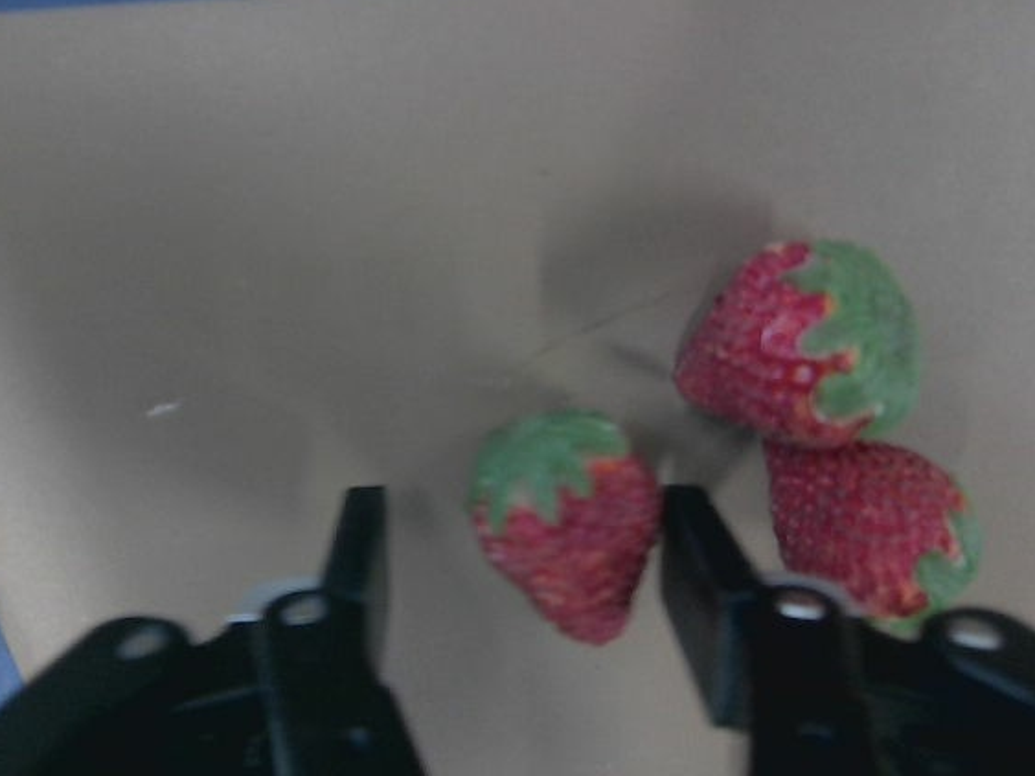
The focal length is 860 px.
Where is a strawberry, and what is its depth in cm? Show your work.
Position in the image: (565, 508)
Endpoints: (492, 433), (639, 580)
Size in the image = sqrt((639 - 492)^2 + (580 - 433)^2) = 208 px
True size: about 3.4 cm
Distance from the camera = focal length * true size / size in the image = 860 * 3.4 / 208 = 14.1 cm
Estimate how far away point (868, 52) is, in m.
0.126
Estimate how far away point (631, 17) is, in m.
0.124
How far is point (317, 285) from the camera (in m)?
0.143
